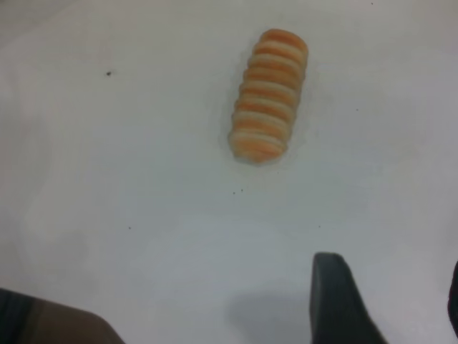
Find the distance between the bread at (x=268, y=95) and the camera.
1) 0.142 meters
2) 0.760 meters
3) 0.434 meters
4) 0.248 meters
3) 0.434 meters

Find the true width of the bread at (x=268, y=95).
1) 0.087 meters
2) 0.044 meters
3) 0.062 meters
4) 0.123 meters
3) 0.062 meters

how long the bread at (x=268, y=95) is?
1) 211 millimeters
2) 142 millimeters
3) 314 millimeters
2) 142 millimeters

